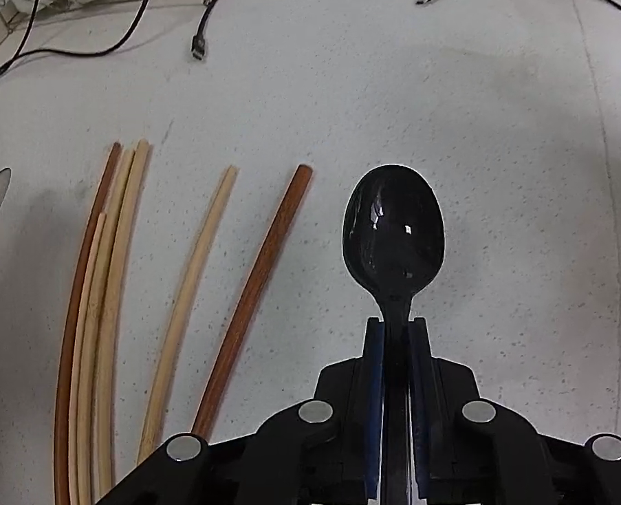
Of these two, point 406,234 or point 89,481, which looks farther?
point 89,481

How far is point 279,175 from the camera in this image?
21.1cm

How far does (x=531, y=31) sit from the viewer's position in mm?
237

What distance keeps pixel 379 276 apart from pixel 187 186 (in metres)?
0.13

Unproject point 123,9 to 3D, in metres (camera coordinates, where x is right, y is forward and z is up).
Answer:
(-0.187, 0.321, 0.219)

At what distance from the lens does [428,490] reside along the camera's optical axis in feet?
0.22

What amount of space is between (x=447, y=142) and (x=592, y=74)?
0.13 m

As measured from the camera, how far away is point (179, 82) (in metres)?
0.26

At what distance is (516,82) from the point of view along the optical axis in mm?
218

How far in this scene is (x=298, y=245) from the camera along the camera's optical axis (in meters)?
0.19

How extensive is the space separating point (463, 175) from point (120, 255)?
17.8 cm

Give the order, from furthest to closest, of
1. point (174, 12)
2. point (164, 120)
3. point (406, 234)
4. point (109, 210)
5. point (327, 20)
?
point (174, 12) > point (327, 20) > point (164, 120) > point (109, 210) > point (406, 234)

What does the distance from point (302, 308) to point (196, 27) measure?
9.30 inches

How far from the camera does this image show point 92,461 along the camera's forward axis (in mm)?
163

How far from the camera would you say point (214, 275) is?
0.633 feet

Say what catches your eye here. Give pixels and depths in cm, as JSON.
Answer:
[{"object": "black spoon", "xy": [393, 228], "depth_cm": 12.9}]

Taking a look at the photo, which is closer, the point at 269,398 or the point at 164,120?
the point at 269,398

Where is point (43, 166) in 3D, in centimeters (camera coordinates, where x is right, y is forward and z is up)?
(-18.9, 24.7, 5.5)
